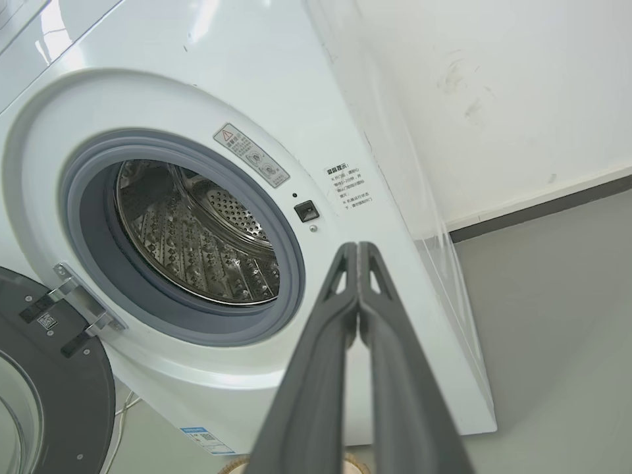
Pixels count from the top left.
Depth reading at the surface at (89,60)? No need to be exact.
Estimated at 13 inches.
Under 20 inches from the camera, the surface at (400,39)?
nope
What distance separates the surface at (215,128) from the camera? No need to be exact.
That's 14 inches.
